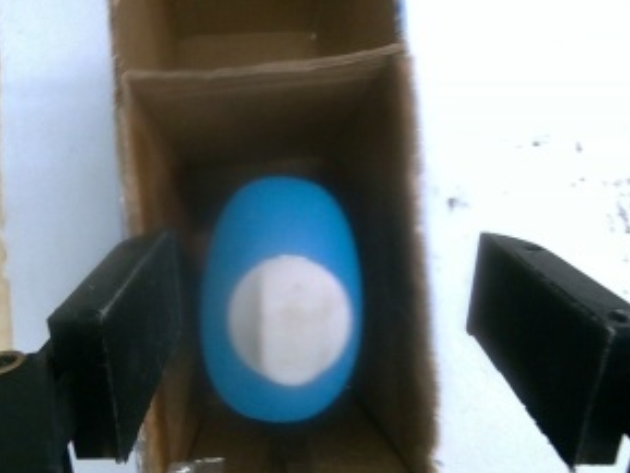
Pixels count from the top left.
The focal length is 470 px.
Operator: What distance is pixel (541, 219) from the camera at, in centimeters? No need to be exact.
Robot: roughly 34 cm
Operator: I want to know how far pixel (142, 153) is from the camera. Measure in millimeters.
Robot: roughly 168 mm
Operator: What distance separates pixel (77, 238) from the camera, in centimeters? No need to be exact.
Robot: roughly 31 cm
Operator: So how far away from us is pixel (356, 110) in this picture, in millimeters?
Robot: roughly 220 mm
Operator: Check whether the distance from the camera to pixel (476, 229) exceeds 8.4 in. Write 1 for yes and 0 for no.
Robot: 1
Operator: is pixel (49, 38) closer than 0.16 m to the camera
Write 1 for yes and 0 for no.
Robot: 0
